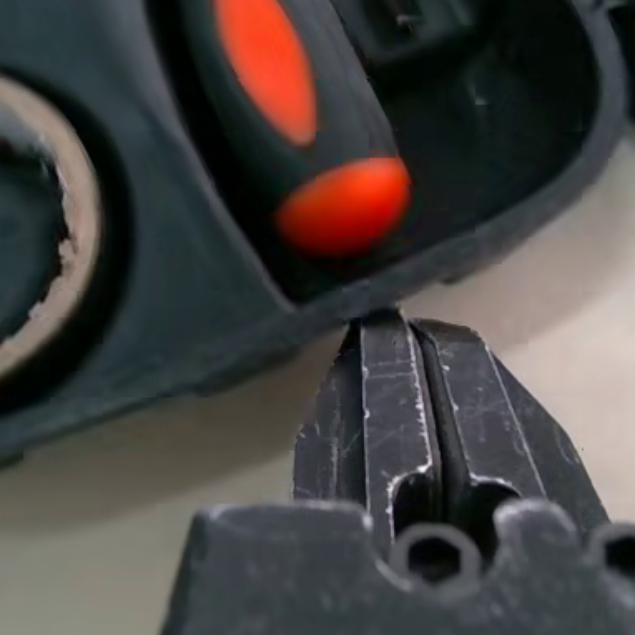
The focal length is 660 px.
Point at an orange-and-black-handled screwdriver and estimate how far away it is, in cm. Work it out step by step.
Pixel: (290, 92)
Edges: (215, 108), (350, 43)
Span in the image = √((350 - 215)² + (108 - 43)²) = 150 px
True span ≈ 2.5 cm
Depth = focal length × true span / span in the image = 660 × 2.5 / 150 = 11.0 cm
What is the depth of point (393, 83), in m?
0.123
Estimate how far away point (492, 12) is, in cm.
11.9
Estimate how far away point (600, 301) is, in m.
0.123
